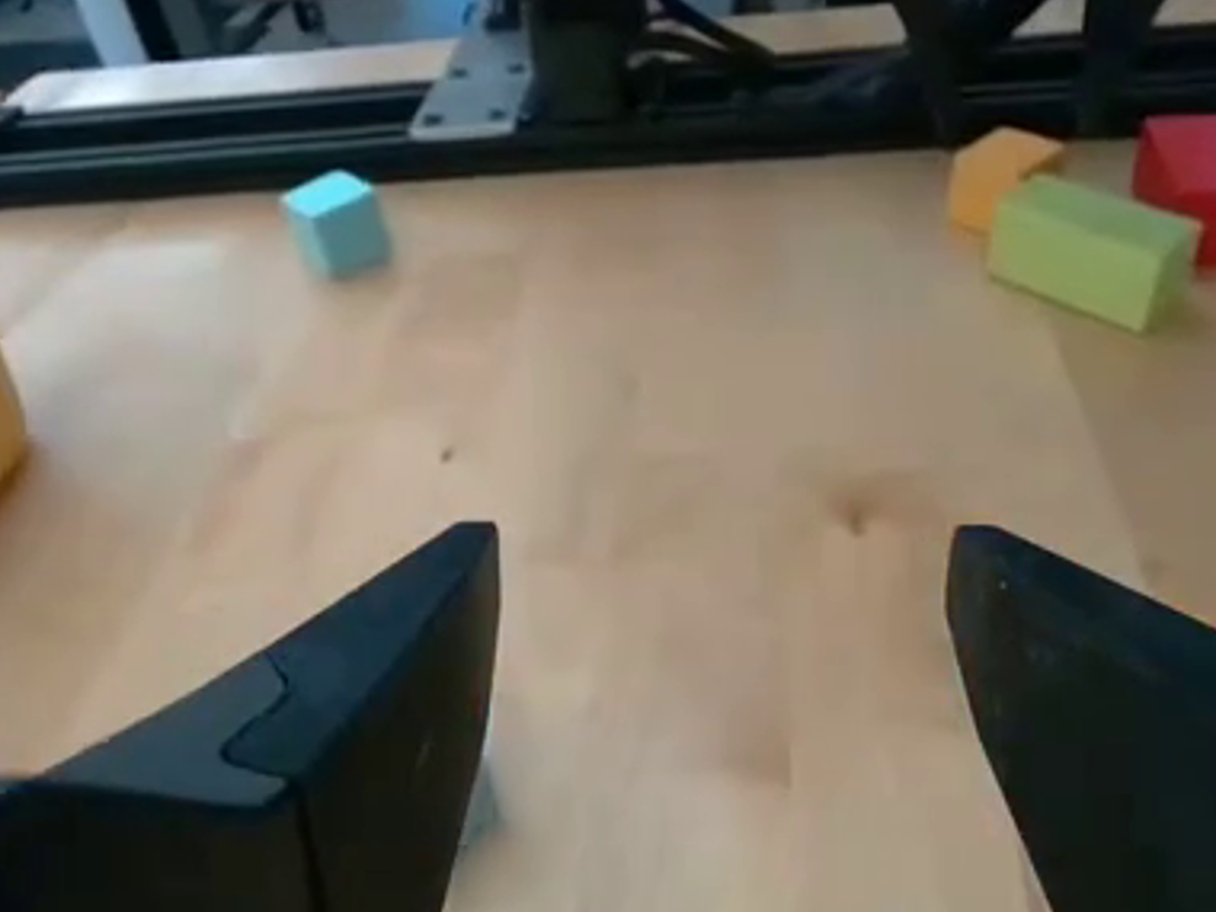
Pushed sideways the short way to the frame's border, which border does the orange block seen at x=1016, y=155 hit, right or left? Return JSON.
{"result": "right"}
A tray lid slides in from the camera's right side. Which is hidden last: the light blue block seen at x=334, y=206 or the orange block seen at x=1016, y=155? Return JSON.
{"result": "the light blue block"}
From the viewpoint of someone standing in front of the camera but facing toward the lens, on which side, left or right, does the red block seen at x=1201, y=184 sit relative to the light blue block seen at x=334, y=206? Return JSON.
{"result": "left"}
